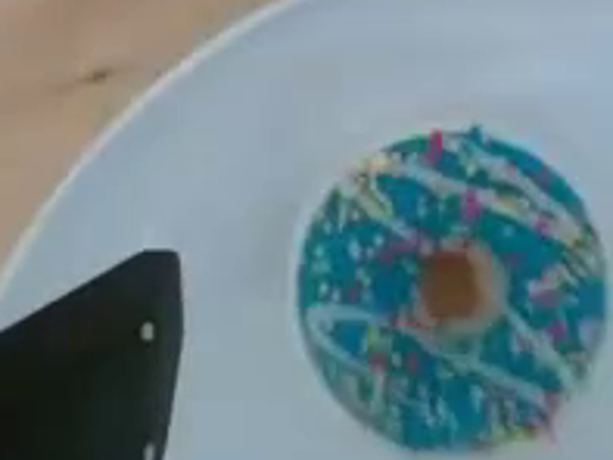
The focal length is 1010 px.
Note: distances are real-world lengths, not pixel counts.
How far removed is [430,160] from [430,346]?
2.6cm

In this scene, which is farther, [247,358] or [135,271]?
[247,358]

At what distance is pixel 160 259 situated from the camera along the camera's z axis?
105mm

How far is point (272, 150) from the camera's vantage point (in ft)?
0.471

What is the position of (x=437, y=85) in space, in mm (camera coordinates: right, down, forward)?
(19, -21, 141)

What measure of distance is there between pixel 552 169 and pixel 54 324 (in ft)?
0.260

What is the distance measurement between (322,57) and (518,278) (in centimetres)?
4.2

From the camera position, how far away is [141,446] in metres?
0.096

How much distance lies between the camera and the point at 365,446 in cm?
14.7

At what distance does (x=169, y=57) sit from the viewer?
16.4 cm

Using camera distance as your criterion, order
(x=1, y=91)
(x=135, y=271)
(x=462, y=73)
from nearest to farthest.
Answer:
(x=135, y=271) < (x=462, y=73) < (x=1, y=91)

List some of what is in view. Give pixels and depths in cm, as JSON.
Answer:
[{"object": "tiny blue sprinkled donut", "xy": [452, 287], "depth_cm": 14.3}]

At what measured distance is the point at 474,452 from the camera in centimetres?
14.6

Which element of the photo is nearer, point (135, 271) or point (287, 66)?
point (135, 271)

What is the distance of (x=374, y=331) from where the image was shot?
0.475ft

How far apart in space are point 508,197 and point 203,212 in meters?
0.043

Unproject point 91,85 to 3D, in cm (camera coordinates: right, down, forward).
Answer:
(-3.5, -2.4, 16.6)

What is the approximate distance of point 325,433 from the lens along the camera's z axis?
0.484 ft
